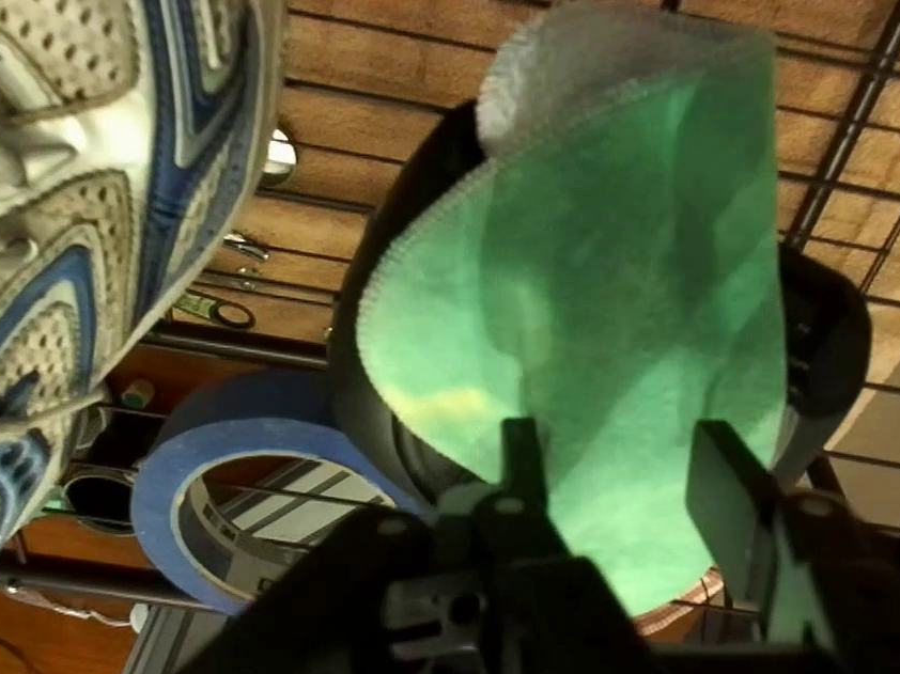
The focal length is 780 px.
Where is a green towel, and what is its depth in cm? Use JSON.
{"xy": [574, 292], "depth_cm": 16.5}
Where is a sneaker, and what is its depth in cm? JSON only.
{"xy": [22, 137], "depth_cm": 15.4}
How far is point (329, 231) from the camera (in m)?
0.556
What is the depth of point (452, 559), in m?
0.121
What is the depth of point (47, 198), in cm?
16.0
